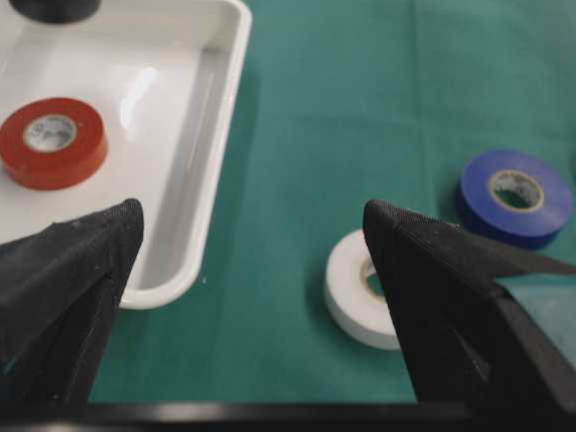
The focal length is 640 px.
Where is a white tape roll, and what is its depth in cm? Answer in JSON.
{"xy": [361, 312], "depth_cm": 36.3}
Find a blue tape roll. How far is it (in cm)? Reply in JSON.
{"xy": [501, 170], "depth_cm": 43.7}
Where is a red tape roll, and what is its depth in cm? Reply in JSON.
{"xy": [51, 141], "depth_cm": 44.2}
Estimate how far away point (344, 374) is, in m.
0.358
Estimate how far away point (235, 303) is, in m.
0.385
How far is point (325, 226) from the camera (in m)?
0.423
